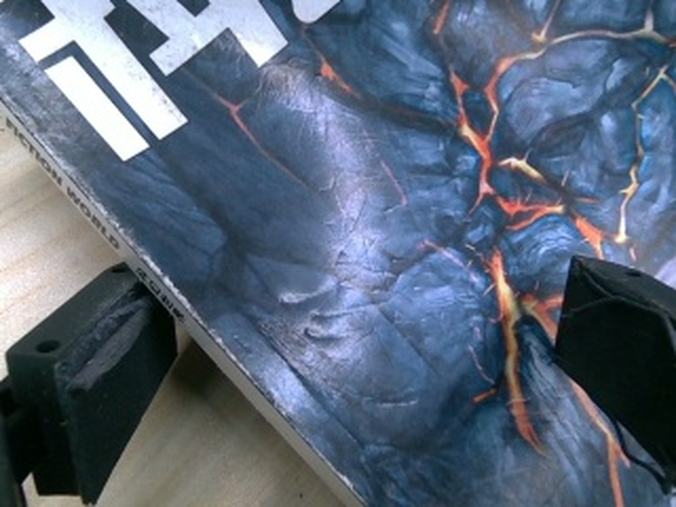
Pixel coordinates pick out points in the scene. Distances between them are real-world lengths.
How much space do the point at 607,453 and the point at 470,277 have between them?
0.05 m

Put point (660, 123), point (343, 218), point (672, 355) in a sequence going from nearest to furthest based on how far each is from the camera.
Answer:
1. point (672, 355)
2. point (343, 218)
3. point (660, 123)

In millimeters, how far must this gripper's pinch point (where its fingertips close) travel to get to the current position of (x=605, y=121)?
72

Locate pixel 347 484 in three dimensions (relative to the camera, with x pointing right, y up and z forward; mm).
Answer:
(2, -39, 77)

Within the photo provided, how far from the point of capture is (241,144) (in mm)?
83

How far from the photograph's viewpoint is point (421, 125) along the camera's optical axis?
9.7cm

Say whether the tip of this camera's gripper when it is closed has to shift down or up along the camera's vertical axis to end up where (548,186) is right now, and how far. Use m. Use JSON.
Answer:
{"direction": "up", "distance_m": 0.023}

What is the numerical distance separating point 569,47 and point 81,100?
0.11 m

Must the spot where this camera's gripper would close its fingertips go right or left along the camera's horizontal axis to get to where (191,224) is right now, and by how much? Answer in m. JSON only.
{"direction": "left", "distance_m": 0.031}

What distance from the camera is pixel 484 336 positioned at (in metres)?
0.09

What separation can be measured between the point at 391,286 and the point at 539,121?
0.179ft

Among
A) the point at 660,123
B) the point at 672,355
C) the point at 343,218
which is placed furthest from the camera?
the point at 660,123

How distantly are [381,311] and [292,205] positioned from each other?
0.03 m

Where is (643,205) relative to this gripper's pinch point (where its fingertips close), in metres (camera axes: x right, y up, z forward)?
(0.070, 0.019, 0.002)

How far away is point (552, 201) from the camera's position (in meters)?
0.10

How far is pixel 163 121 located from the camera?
7.9cm

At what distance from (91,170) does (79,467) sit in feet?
0.15

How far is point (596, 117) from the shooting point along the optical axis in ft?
0.37

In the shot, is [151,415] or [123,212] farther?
[151,415]

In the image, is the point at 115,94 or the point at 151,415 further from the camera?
the point at 151,415

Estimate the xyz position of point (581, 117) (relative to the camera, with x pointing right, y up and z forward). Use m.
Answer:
(0.058, 0.033, 0.111)

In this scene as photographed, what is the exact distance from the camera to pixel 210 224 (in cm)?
7.8

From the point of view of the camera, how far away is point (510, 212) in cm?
10.0

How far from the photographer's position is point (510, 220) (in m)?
0.10

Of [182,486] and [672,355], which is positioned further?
[182,486]

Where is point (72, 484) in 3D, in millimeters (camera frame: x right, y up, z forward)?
(-35, -31, 60)

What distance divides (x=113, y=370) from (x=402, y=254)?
2.12 inches
